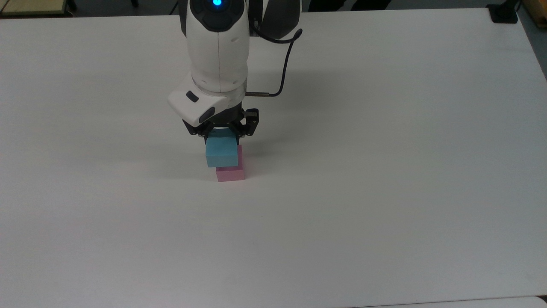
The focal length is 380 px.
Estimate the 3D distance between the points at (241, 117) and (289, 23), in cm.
19.8
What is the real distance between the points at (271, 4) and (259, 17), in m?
0.03
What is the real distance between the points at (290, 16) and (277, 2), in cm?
2.8
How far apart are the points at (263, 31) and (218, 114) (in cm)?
15.4
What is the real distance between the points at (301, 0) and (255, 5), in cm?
7.5
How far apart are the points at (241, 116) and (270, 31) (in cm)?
17.2
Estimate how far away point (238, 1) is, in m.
0.48
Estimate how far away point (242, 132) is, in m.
0.75
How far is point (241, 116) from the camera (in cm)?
69.5
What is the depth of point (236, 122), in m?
0.71
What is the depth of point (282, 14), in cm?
55.5
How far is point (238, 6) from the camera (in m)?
0.48
